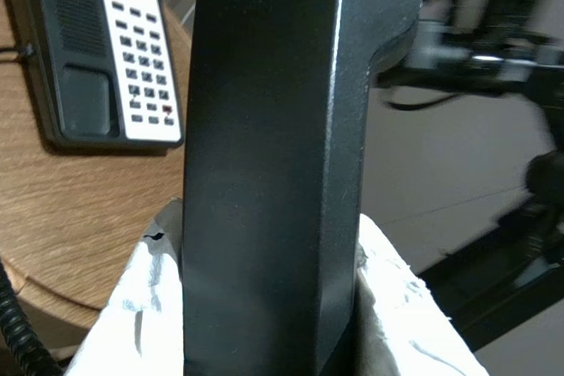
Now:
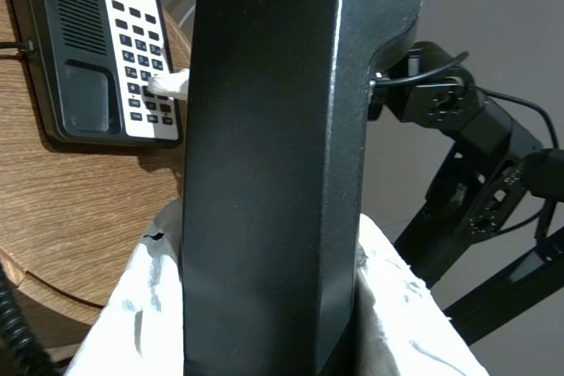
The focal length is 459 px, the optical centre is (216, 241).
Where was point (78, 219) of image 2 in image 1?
[79, 223]
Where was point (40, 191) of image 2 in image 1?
[41, 195]
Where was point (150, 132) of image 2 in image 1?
[151, 133]
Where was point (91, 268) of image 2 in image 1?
[93, 272]
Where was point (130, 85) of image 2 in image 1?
[131, 86]
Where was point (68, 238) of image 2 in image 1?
[69, 242]
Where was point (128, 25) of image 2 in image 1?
[128, 26]
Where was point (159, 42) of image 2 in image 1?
[160, 42]
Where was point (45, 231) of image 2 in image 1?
[46, 236]
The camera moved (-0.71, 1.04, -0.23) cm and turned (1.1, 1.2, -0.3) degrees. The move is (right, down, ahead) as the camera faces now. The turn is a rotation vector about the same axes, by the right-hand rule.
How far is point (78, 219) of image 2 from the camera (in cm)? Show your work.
Match in image 1: (79, 223)
Lens distortion: small
With the camera's turn undone = (79, 223) rotated by (-1.1, -1.2, 0.3) degrees = (69, 231)
Shift in y = 231 - 219 = 12 px
Pixels from centre = 231 - 241 = -10 px
Depth = (focal length * move down - pixels from centre * move ahead) / shift = (459 * 1.04 - (-10) * (-0.23)) / 12 = (477.36 - 2.3) / 12 = 475.06 / 12 = 39.6 cm
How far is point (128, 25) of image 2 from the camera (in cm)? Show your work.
Match in image 1: (128, 26)
Lens distortion: small
With the camera's turn undone = (128, 26) rotated by (-1.1, -1.2, 0.3) degrees = (120, 35)
Shift in y = 35 - 25 = 10 px
Pixels from centre = 35 - 241 = -206 px
Depth = (focal length * move down - pixels from centre * move ahead) / shift = (459 * 1.04 - (-206) * (-0.23)) / 10 = (477.36 - 47.38) / 10 = 429.98 / 10 = 43.0 cm
